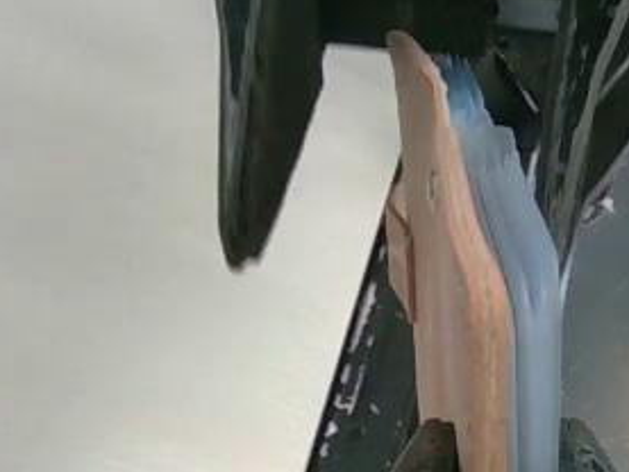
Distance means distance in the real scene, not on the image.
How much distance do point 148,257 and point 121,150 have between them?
6.4 cm

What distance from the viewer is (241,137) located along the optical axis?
0.613 feet

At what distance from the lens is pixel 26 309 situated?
0.51 meters

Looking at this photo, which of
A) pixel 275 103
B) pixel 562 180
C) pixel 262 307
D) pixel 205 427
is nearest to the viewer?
pixel 562 180

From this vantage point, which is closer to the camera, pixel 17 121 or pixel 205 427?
pixel 205 427

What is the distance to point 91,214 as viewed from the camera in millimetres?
543

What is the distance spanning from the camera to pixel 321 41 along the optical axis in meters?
0.24

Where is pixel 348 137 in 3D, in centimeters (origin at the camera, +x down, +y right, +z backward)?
(-6.1, 2.3, -62.8)

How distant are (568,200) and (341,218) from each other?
0.43m

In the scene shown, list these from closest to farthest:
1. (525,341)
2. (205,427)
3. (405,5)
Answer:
(525,341)
(405,5)
(205,427)

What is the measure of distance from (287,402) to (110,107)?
0.621 feet

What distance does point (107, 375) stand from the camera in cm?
50.6

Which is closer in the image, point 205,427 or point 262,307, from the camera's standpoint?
point 205,427

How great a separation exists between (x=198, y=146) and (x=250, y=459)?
18.3 cm

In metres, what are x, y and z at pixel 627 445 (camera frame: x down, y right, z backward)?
(0.133, 0.197, -0.593)

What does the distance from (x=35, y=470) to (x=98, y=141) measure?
0.18 m

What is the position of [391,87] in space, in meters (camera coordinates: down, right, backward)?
(-0.097, 0.053, -0.659)

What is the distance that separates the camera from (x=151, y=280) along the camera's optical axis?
53.8cm

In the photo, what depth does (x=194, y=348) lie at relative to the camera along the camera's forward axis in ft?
1.73

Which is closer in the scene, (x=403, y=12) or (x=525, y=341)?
(x=525, y=341)

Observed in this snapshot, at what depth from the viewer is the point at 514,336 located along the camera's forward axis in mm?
115

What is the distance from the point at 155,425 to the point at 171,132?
0.17m

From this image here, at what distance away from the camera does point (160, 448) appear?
0.50m
